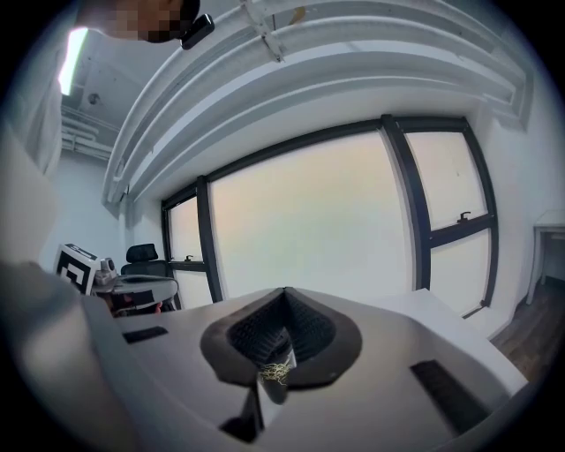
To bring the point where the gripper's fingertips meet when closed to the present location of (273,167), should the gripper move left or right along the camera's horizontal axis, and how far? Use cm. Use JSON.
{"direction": "left", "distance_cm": 8.2}

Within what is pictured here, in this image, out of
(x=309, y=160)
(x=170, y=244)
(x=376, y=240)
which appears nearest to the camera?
(x=376, y=240)

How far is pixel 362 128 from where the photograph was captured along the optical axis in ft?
2.667

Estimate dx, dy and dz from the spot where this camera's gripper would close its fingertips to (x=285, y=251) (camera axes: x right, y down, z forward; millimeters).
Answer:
(23, 166, 934)

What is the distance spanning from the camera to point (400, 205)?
2.478ft

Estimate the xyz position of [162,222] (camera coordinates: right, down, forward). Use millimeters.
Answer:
(-1825, -8, 1621)

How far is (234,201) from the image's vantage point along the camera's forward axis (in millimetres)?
1230

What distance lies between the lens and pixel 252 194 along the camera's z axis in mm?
1163

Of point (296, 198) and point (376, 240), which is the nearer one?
point (376, 240)

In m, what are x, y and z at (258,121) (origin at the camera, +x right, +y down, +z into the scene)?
(-0.167, -0.671, 0.748)

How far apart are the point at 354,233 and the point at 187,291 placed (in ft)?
6.742

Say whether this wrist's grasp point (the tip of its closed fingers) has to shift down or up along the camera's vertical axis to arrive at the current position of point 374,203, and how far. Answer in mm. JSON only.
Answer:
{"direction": "up", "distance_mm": 192}

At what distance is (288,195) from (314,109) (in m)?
0.639

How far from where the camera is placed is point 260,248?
111.6 cm

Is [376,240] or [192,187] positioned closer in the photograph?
[376,240]

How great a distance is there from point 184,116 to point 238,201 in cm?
86.6

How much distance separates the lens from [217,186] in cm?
132.1

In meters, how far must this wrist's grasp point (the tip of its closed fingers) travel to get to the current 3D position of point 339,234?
0.896

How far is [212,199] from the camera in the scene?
1338 millimetres

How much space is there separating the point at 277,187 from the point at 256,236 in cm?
44.9

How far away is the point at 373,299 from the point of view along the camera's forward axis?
0.790 m

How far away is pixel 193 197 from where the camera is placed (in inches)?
55.60

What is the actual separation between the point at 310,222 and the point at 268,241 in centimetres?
37.5

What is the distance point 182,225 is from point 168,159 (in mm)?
831

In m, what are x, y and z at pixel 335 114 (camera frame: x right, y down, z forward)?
(0.362, -0.757, 0.741)

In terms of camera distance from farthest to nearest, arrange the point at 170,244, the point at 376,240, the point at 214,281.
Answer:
the point at 170,244, the point at 214,281, the point at 376,240
